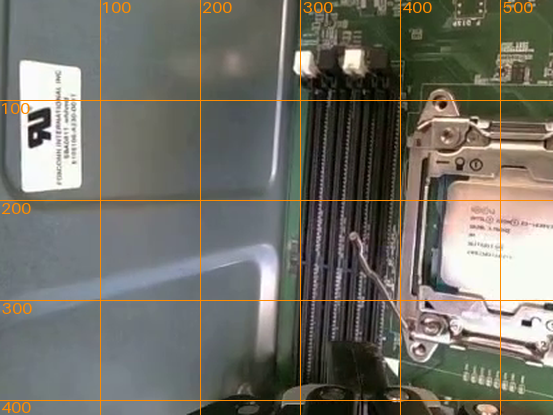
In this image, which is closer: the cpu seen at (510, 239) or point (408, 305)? cpu seen at (510, 239)
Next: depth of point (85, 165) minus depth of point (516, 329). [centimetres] -4.3
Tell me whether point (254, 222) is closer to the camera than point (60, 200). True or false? False
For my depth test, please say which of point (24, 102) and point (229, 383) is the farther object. point (229, 383)
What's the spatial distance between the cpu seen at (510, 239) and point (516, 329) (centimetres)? 3.3
